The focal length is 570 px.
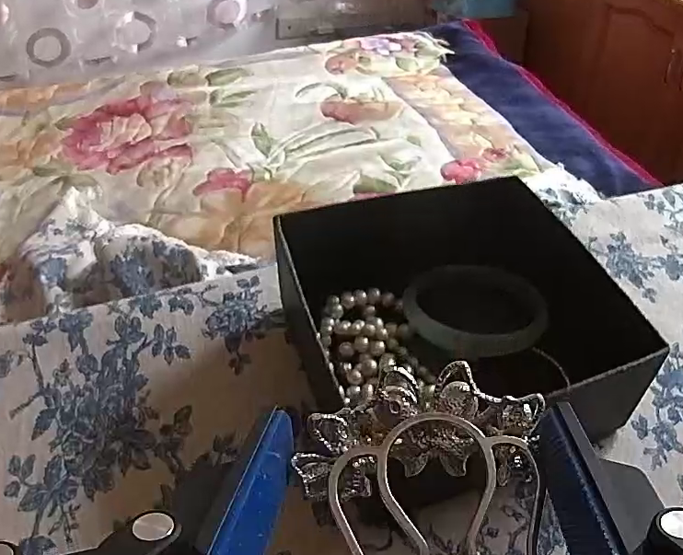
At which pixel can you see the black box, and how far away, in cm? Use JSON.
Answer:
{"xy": [613, 384], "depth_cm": 18.8}

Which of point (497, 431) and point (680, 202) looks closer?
point (497, 431)

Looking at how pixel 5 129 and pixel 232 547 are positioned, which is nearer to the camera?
pixel 232 547

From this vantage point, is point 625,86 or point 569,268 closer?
point 569,268

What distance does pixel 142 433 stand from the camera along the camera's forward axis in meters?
0.231

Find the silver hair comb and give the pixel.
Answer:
(428,476)

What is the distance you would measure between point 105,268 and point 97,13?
147.5cm

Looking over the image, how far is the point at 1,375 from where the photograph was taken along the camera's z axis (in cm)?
25.0

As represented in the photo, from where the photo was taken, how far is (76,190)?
853 millimetres

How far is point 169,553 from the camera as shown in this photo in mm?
73

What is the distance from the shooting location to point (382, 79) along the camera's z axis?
3.853 ft

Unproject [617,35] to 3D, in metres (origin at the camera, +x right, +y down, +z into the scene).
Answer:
(0.780, -0.710, 1.396)

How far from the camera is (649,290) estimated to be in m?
0.293

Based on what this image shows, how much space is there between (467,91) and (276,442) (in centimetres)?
116.3

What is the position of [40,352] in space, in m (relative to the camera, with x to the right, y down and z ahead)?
(-0.156, 0.038, 0.261)

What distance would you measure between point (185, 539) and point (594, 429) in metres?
0.186

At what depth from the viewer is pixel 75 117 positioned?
3.494 ft

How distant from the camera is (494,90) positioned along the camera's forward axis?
3.781 feet

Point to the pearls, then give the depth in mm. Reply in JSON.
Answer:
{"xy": [359, 334], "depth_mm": 254}

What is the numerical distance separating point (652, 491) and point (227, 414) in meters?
0.192
